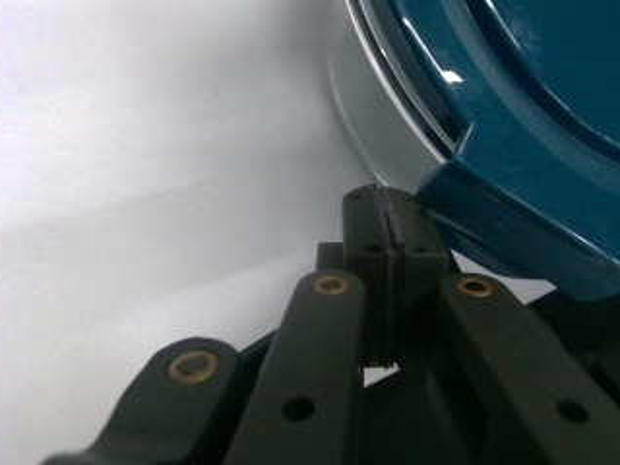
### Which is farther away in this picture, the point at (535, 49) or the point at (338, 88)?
point at (338, 88)

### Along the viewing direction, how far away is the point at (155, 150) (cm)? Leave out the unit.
12.3

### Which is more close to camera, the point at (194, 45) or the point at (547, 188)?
point at (547, 188)

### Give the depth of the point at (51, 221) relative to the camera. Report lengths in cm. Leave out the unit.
11.3

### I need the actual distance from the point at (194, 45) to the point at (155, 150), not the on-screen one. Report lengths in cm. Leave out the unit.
3.6

